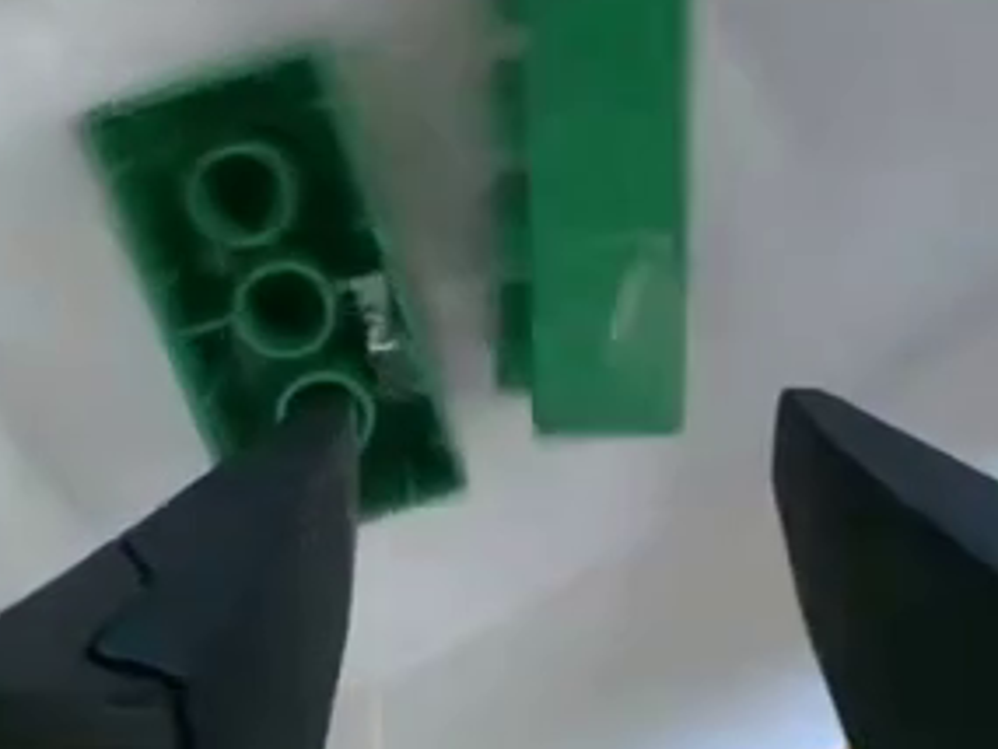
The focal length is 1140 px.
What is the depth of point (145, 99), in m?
0.150
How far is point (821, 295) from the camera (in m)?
0.183
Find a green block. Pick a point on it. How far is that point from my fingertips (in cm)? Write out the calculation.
Where the fingertips would meet: at (580, 436), depth ≈ 10.9 cm
Green block: at (218, 152), depth ≈ 14.8 cm
Ahead = object depth - fingertip depth = 14.8 - 10.9 = 3.9 cm
Right of the fingertips ≈ -4.3 cm
Down from the fingertips ≈ -3.0 cm
Straight-line distance = √(ahead² + right² + down²) = √(3.9² + (-4.3)² + (-3.0)²) = 6.5 cm
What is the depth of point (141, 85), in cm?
16.5
